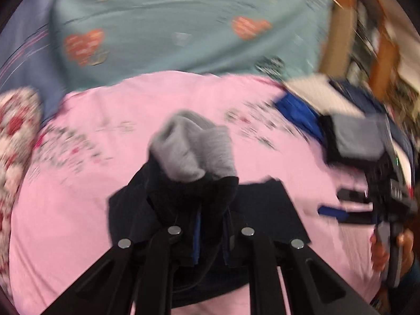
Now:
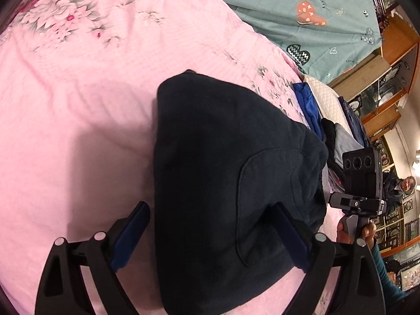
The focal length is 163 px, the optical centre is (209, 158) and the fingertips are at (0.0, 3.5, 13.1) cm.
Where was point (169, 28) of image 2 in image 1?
[140, 130]
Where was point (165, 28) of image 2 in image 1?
[136, 132]
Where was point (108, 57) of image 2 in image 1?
[108, 176]
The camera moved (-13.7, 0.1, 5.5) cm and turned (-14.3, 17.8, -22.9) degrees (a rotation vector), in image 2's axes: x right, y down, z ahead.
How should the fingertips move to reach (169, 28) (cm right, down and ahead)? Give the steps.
In image 1: (140, 130)
Lens distortion: noticeable, but triangulation still works here
With the camera's turn undone = (140, 130) rotated by (14.3, -17.8, 22.9) degrees = (90, 28)
Parallax in x = 90 − 169 = -79 px
Pixels from centre = 90 − 209 = -119 px
Depth = (focal length × move right − pixels from centre × move ahead) / parallax = (163 × (-13.7) − (-119) × 5.5) / (-79) = (-2233.1 − (-654.5)) / (-79) = -1578.6 / (-79) = 20.0 cm
Right of the camera ≈ -6.6 cm
Down from the camera ≈ -21.4 cm
Offset = (right, down, depth) − fingertips = (-6.6, -21.4, 20.0) − (0.0, 3.5, 13.1) = (-6.6, -24.9, 6.9) cm
Between the fingers? no
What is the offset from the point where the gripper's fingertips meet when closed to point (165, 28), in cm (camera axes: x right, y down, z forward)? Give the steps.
In image 1: (136, 132)
Lens distortion: noticeable, but triangulation still works here
With the camera's turn undone = (136, 132) rotated by (14.3, -17.8, 22.9) degrees = (83, 28)
Parallax in x = 83 − 165 = -82 px
Pixels from centre = 83 − 209 = -126 px
Depth = (focal length × move right − pixels from centre × move ahead) / parallax = (163 × (-13.7) − (-126) × 5.5) / (-82) = (-2233.1 − (-693)) / (-82) = -1540.1 / (-82) = 18.8 cm
Right of the camera ≈ -7.0 cm
Down from the camera ≈ -20.4 cm
Offset = (right, down, depth) − fingertips = (-7.0, -20.4, 18.8) − (0.0, 3.5, 13.1) = (-7.0, -23.9, 5.7) cm
Between the fingers? no
